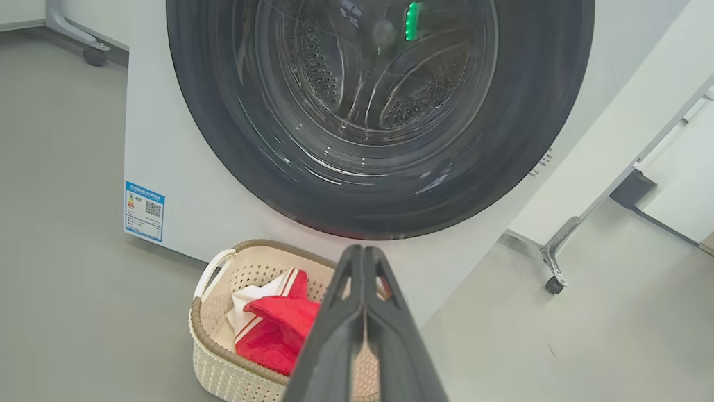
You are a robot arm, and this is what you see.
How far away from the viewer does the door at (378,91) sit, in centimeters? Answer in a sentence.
The door at (378,91) has a depth from the camera of 45.3 cm.
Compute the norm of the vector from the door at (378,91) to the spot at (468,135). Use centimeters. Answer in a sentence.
The direct distance between the door at (378,91) and the spot at (468,135) works out to 13.0 cm.
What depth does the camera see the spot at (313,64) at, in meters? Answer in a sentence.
The range from the camera to the spot at (313,64) is 0.448 m.
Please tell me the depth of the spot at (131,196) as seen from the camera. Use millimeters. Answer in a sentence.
In this image, the depth of the spot at (131,196) is roughly 529 mm.
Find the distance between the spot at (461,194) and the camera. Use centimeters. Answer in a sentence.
From the lens, the spot at (461,194) is about 43.2 cm away.
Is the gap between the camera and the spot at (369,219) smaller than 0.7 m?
Yep
